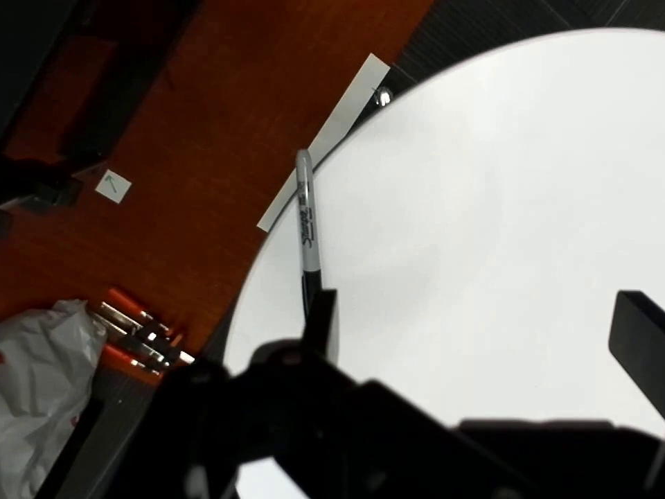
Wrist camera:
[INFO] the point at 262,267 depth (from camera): 37 cm.
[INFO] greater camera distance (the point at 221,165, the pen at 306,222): The point at 221,165.
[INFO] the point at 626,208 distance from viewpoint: 39 cm.
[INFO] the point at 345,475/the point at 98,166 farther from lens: The point at 98,166.
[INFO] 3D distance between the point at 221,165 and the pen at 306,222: 78 cm.
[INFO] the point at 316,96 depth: 106 cm.
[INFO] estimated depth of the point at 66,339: 106 cm.
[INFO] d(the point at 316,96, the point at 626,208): 78 cm.
